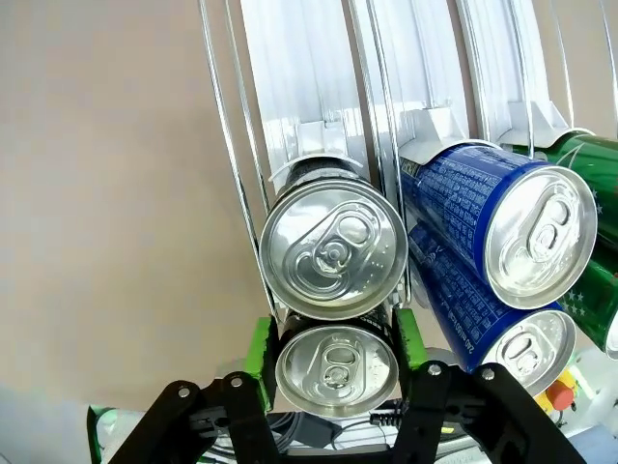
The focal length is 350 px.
Of point (37, 374) and point (492, 304), the lower depth value goes to point (492, 304).
The estimated depth of point (422, 389) from the camera is 9.2 centimetres.
The segment joining point (492, 304) and point (37, 374) has a length of 47.6 centimetres.
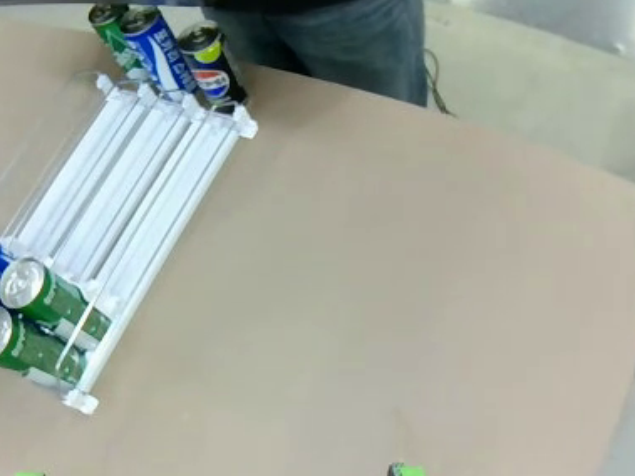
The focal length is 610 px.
Of point (439, 218) and point (570, 47), the lower depth value goes to point (439, 218).
The estimated depth of point (206, 287) from the camera is 62.8 centimetres.
The segment joining point (439, 218) and point (562, 27) has a length of 154.3 centimetres.
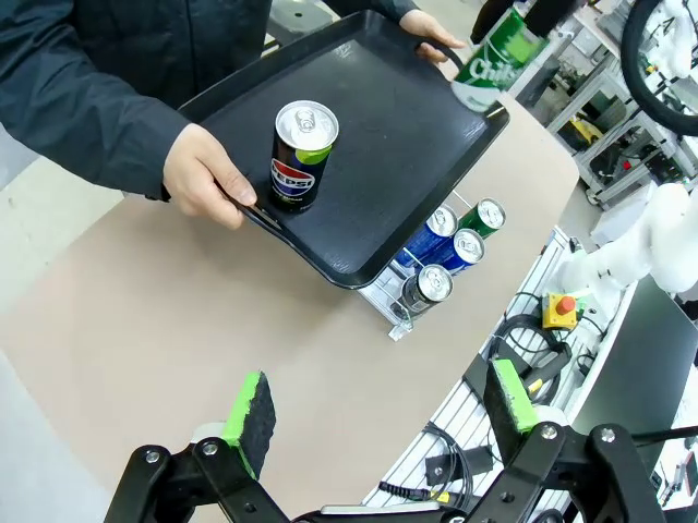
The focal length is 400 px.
Of point (438, 149) and point (647, 180), the lower depth value goes to point (438, 149).
The estimated depth of point (483, 68) from the camera is 35.2 centimetres.
The segment joining point (647, 180) and point (483, 68) has a length of 218.5 centimetres.
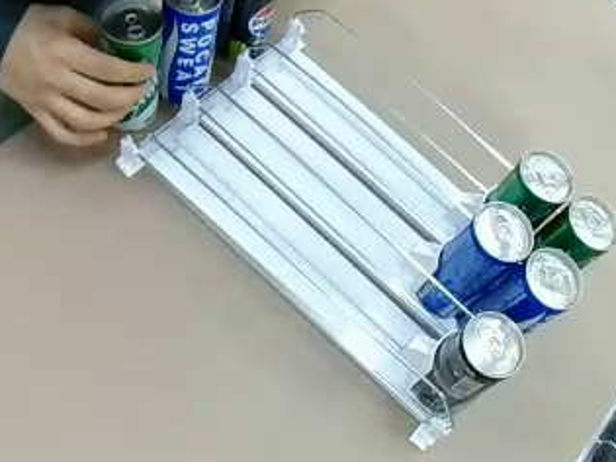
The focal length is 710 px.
Of point (374, 398) and point (374, 165), the lower depth value goes to point (374, 398).
The estimated depth of point (298, 53) from the camera is 74.3 centimetres.
The segment joining point (374, 165) and point (423, 2) has a length of 26.1 centimetres.
